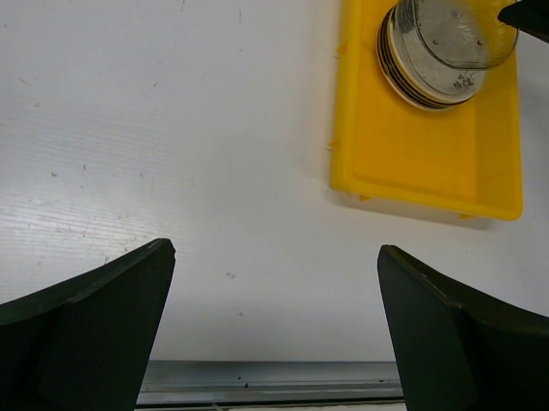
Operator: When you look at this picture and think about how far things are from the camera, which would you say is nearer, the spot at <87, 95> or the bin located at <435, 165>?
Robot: the spot at <87, 95>
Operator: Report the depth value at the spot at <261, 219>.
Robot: ~40.8 cm
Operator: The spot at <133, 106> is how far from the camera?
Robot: ~38.8 cm
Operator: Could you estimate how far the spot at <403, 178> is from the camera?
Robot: ~47.2 cm
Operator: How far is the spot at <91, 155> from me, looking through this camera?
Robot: ~36.9 cm
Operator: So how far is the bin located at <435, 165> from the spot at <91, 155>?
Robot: ~40.3 cm
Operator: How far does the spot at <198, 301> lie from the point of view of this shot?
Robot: ~37.6 cm
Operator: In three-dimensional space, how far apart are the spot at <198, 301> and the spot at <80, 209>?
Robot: ~14.0 cm
